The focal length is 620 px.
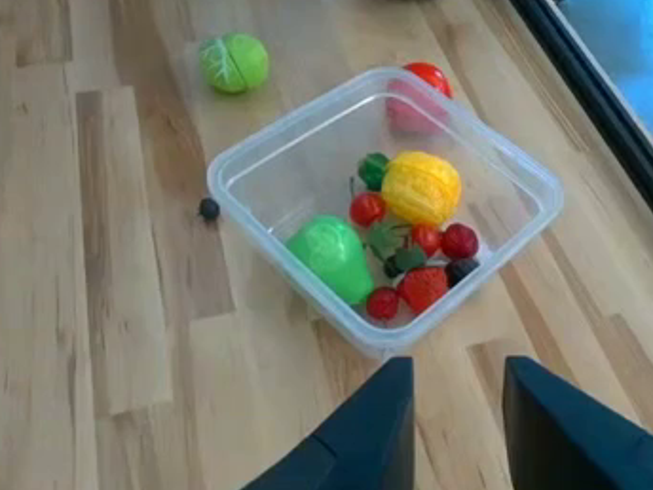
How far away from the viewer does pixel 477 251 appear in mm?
432

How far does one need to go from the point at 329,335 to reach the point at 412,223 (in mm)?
95

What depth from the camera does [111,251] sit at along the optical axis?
434mm

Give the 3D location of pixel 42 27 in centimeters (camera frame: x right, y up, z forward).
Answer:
(-24.5, 18.9, 57.9)

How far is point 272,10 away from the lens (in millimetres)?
604

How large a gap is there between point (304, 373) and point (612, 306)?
219mm

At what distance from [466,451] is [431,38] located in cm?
39.3

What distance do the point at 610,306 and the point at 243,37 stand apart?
0.354 m

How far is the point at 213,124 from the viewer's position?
50.9cm

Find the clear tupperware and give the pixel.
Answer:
[382,200]

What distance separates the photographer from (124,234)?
1.454ft

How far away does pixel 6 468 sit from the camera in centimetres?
34.7

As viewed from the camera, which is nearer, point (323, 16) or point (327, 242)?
point (327, 242)

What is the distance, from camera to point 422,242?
1.340 ft

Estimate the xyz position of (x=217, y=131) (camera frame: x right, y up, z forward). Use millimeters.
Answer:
(-84, 88, 504)

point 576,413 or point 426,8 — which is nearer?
point 576,413

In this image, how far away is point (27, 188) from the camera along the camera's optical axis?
46.7cm

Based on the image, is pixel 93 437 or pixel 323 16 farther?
pixel 323 16
